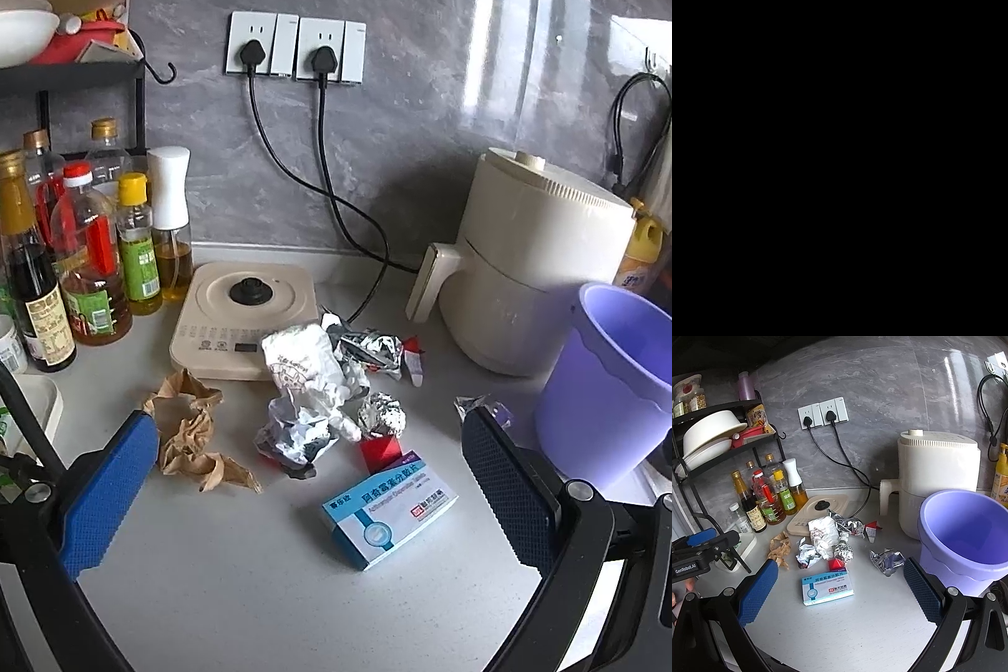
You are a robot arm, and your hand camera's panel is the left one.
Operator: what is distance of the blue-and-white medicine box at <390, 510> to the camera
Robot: 28.9 cm
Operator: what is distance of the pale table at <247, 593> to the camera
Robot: 23.5 cm
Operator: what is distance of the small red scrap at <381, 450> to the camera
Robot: 33.4 cm
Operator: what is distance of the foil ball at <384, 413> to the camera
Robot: 35.9 cm
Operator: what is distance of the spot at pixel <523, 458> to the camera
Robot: 8.2 cm
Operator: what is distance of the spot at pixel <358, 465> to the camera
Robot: 34.7 cm
